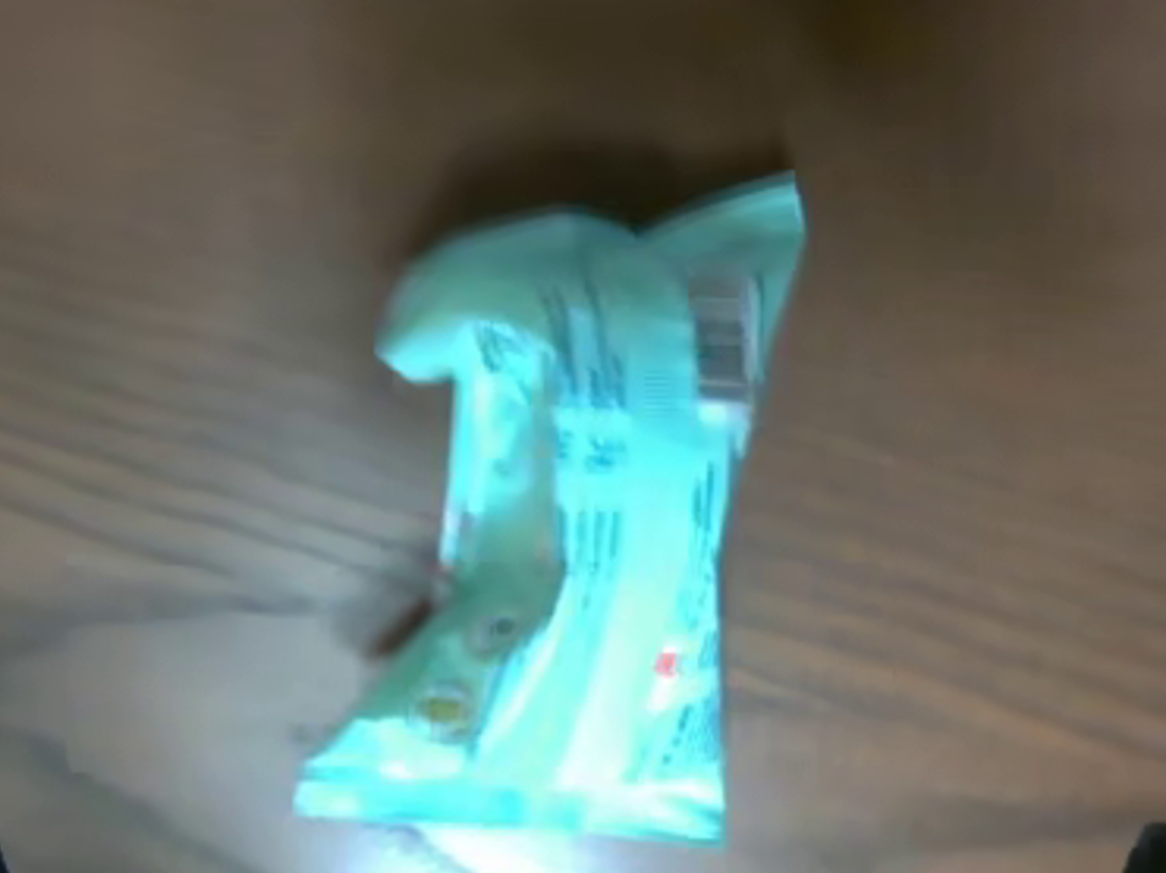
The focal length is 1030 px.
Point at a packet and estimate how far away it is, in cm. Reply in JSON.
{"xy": [573, 538], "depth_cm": 16.2}
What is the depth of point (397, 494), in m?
0.208
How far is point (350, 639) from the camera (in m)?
0.216
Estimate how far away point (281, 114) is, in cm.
19.2
